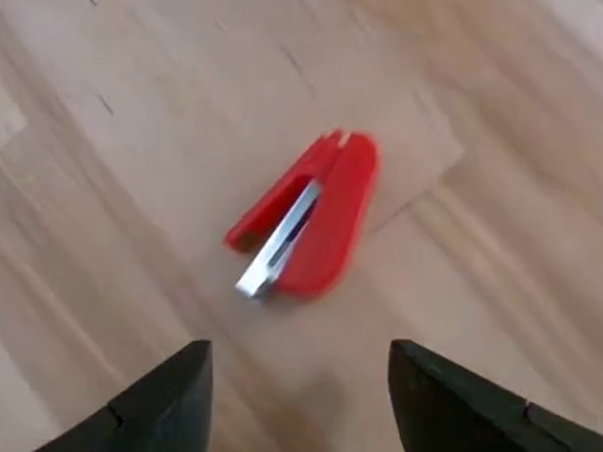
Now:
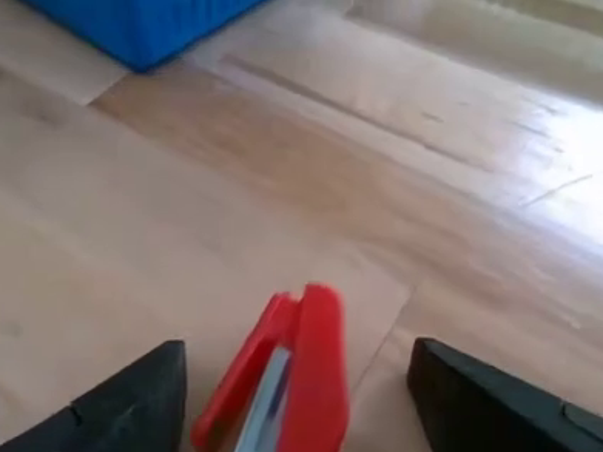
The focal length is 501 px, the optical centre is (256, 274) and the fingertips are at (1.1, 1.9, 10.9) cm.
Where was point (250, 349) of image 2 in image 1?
[288, 179]
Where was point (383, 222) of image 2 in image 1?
[470, 65]
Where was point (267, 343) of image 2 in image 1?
[304, 177]
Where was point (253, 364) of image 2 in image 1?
[288, 193]
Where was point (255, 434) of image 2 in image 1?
[273, 251]
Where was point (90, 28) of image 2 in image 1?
out of view
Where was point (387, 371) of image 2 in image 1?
[413, 224]
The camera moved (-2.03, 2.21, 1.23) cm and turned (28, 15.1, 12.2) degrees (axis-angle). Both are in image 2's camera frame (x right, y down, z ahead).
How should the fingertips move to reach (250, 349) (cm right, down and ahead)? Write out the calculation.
In image 1: (288, 179)
Lens distortion: small
Without the rotation = (288, 179) rotated by (-28, -15.1, -12.2) degrees = (157, 440)
Disparity in x = 157 − 250 = -93 px
Pixels from centre = 157 − 256 = -99 px
Depth = (focal length × move right − pixels from centre × move ahead) / disparity = (501 × (-2.03) − (-99) × 1.23) / (-93) = (-1017.03 − (-121.77)) / (-93) = -895.26 / (-93) = 9.6 cm
Right of the camera = (x − centre x) × depth / focal length = (250 − 256) × 9.6 / 501 = -0.1 cm
Down from the camera = (y − centre y) × depth / focal length = (349 − 274) × 9.6 / 501 = 1.4 cm
From the fingertips = (right, down, depth) − fingertips = (-0.1, 1.4, 9.6) − (1.1, 1.9, 10.9) = (-1.2, -0.5, -1.3) cm
Between the fingers? yes
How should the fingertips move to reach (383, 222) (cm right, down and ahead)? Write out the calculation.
In image 1: (470, 65)
Lens distortion: small
Without the rotation = (470, 65) rotated by (-28, -15.1, -12.2) degrees = (297, 304)
Disparity in x = 297 − 383 = -86 px
Pixels from centre = 297 − 256 = 41 px
Depth = (focal length × move right − pixels from centre × move ahead) / disparity = (501 × (-2.03) − 41 × 1.23) / (-86) = (-1017.03 − 50.43) / (-86) = -1067.46 / (-86) = 12.4 cm
Right of the camera = (x − centre x) × depth / focal length = (383 − 256) × 12.4 / 501 = 3.1 cm
Down from the camera = (y − centre y) × depth / focal length = (222 − 274) × 12.4 / 501 = -1.3 cm
From the fingertips = (right, down, depth) − fingertips = (3.1, -1.3, 12.4) − (1.1, 1.9, 10.9) = (2.0, -3.2, 1.5) cm
Between the fingers? no
